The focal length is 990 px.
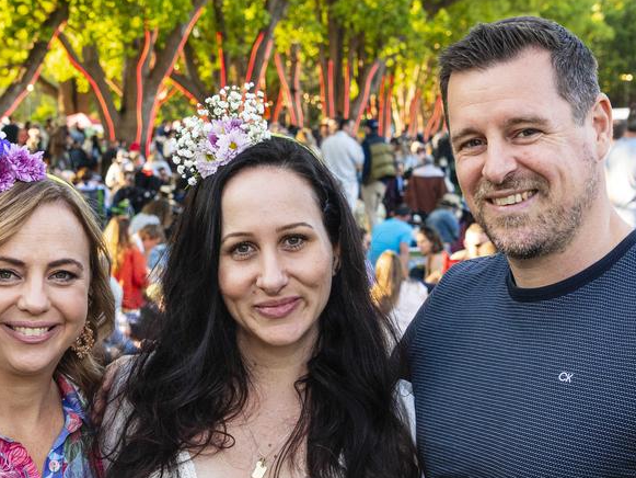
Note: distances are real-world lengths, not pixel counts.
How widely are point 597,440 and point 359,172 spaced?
1502 centimetres

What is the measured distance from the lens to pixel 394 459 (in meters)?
2.22

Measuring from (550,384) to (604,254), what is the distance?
0.28m

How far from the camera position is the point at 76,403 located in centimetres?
240

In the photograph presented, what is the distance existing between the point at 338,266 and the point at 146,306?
2.30 feet

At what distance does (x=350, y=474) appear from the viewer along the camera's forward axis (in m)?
2.20

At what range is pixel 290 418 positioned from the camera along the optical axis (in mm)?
2360

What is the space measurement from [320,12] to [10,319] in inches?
1349

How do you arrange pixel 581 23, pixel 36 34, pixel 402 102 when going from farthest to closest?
pixel 402 102, pixel 581 23, pixel 36 34

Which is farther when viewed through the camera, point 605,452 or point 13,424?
point 13,424

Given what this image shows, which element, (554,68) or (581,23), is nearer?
(554,68)

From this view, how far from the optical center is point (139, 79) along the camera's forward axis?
883 inches

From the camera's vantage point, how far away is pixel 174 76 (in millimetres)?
30156

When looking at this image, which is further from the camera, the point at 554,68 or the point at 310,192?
the point at 310,192

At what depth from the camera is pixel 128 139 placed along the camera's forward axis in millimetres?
22597

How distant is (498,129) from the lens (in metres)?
1.98

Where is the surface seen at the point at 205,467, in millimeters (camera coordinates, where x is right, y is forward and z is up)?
(-261, 2256, -528)

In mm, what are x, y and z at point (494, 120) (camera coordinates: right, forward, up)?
(345, 1975, 232)

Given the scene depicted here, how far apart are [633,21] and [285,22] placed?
48746 mm

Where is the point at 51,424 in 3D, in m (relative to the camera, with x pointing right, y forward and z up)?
(-0.63, 2.31, -0.44)

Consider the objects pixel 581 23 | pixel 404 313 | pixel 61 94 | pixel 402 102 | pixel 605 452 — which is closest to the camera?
pixel 605 452

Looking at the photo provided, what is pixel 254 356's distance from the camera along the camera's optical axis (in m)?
2.45

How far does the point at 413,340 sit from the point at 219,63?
31093mm
